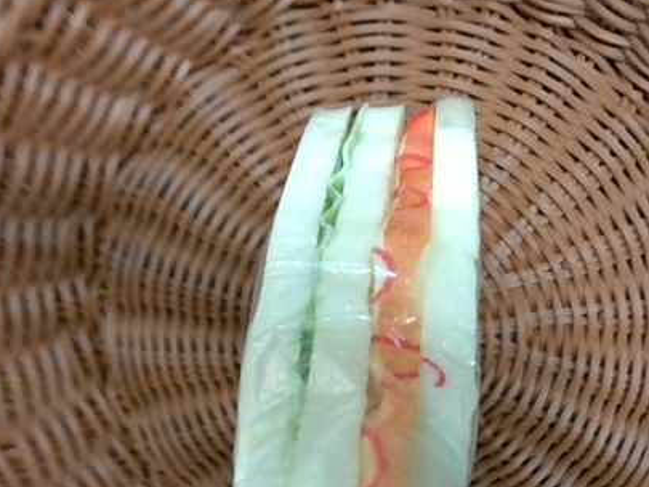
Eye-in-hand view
<question>Which is nearest the camera out of the spot at pixel column 364, row 324 and the spot at pixel column 172, row 426?</question>
<answer>The spot at pixel column 364, row 324.</answer>
<question>Does the spot at pixel column 308, row 452 sit beyond the 9 inches mark from the camera? (yes/no)</question>
<answer>No.</answer>
<question>Need to know the nearer one: the spot at pixel column 274, row 378 or the spot at pixel column 242, row 335.</question>
<answer>The spot at pixel column 274, row 378.</answer>
<question>What's the z-distance of the sandwich near column 364, row 383 from the camera? Round it. Say it as you would aloud.</question>
<answer>Five inches.</answer>
<question>Give me the depth of the spot at pixel column 439, row 74. Round it. Say it as you would aloud.</question>
<answer>Eight inches.</answer>
<question>Where along the depth axis is the spot at pixel column 85, row 128, counting from the camera? Round it. Say it as you would aloud.</question>
<answer>Eight inches.</answer>
